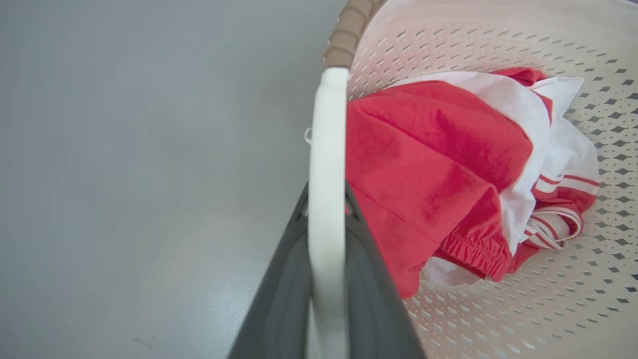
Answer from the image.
What's the depth to the surface at (96, 66) (centimetres)? Tell me briefly.
From where the picture was taken, the surface at (96, 66) is about 20.2 centimetres away.
Estimate how far from the lens the surface at (293, 142) is. [centimetres] Tell me briefly.
Looking through the camera, the surface at (293, 142) is about 23.4 centimetres away.
Please report the distance between the lens and the surface at (261, 226). [centimetres] Tell me briefly.
The surface at (261, 226) is at a depth of 23.2 centimetres.
distance from the surface at (293, 142) to the surface at (184, 245) (centimetres)? Tell me briefly.
The 3D distance between the surface at (293, 142) and the surface at (184, 245) comes to 13.9 centimetres.
How far into the scene is the surface at (294, 148), counting from the camera (centimetres)? Tell me briefly.
Seen from the camera, the surface at (294, 148) lies at a depth of 23.4 centimetres.
Find the distance between the surface at (87, 342) and the surface at (261, 226). [centimetres] Tell me briefly.
The distance separating the surface at (87, 342) and the surface at (261, 226) is roughly 19.0 centimetres.
